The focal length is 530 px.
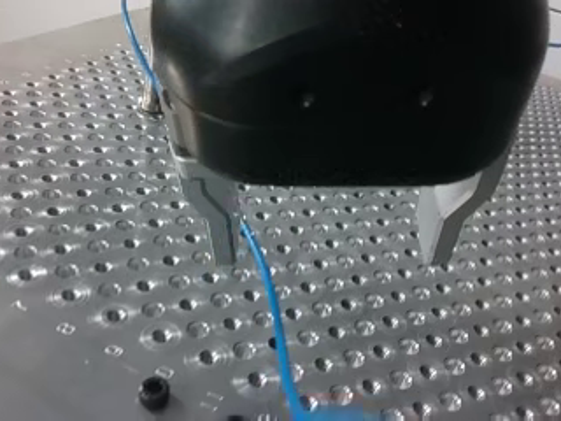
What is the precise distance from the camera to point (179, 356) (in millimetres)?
195

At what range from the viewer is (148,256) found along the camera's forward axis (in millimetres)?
237

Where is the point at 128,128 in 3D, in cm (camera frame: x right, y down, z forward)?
(-9.3, -5.0, 33.1)

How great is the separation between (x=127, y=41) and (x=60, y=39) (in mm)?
53

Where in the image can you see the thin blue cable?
(276, 307)

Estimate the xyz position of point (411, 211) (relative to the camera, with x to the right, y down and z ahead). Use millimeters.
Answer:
(79, 1, 322)

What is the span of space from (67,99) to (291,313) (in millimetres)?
215

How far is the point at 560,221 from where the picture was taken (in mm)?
353

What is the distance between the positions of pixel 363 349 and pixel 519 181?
0.240m

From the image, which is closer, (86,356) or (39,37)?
(86,356)

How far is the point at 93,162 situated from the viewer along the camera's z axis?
29.2 cm

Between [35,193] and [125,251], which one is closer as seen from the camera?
[125,251]

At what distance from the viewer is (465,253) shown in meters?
0.296

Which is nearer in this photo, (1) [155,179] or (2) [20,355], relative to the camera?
(2) [20,355]

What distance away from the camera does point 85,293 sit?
0.212 metres

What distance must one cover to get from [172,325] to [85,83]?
228 mm

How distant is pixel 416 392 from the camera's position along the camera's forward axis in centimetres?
20.5

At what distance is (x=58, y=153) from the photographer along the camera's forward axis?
0.956 ft
